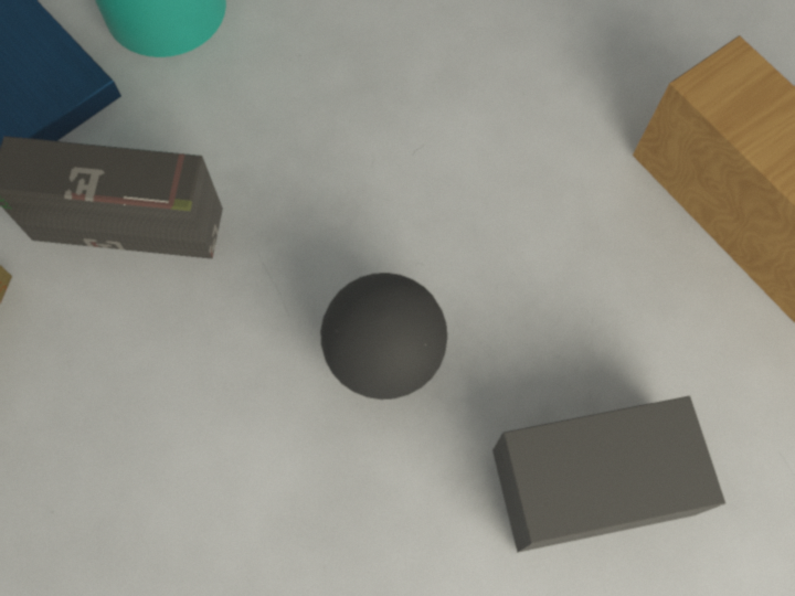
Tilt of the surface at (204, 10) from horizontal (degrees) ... 90°
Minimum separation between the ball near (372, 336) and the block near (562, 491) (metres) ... 0.030 meters
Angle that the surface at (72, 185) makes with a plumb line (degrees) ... 90°
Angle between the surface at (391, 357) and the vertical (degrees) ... 53°
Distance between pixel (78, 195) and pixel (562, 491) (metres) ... 0.184 meters
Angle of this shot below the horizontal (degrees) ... 69°
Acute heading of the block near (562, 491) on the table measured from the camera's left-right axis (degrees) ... 11°
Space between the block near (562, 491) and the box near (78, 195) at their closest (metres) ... 0.125 meters
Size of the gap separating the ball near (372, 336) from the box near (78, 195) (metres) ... 0.053 meters
